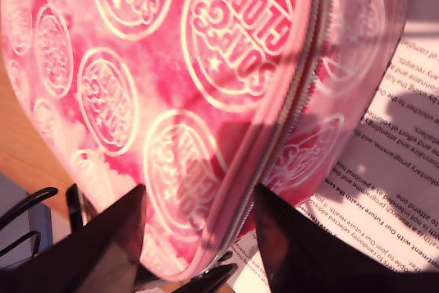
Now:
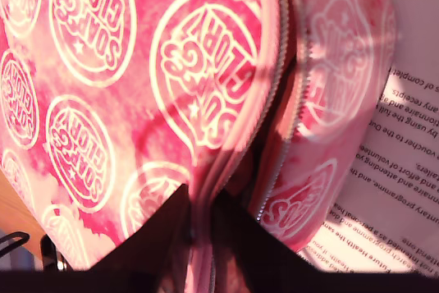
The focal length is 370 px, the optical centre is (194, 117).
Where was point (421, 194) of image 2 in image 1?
[417, 155]
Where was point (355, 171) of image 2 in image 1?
[359, 132]
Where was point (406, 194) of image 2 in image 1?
[403, 154]
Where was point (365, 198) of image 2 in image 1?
[366, 158]
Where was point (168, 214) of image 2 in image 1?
on the gripper
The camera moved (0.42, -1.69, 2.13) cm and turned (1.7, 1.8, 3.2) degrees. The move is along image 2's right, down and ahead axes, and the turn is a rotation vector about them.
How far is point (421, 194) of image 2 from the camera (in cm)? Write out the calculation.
Match in image 1: (417, 155)
Lens distortion: small
Without the rotation = (417, 155) rotated by (-1.7, -1.8, -3.2) degrees = (404, 153)
Parallax in y = 153 - 194 = -41 px
Pixels from centre = 153 - 117 = 36 px
Depth = (focal length · move down - pixels from centre · move ahead) / parallax = (370 · (-1.69) - 36 · 2.13) / (-41) = (-625.3 - 76.68) / (-41) = -701.98 / (-41) = 17.1 cm
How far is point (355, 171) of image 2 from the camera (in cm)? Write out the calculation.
Match in image 1: (359, 132)
Lens distortion: small
Without the rotation = (359, 132) rotated by (-1.7, -1.8, -3.2) degrees = (346, 134)
Parallax in y = 134 - 171 = -37 px
Pixels from centre = 134 - 117 = 17 px
Depth = (focal length · move down - pixels from centre · move ahead) / parallax = (370 · (-1.69) - 17 · 2.13) / (-37) = (-625.3 - 36.21) / (-37) = -661.51 / (-37) = 17.9 cm
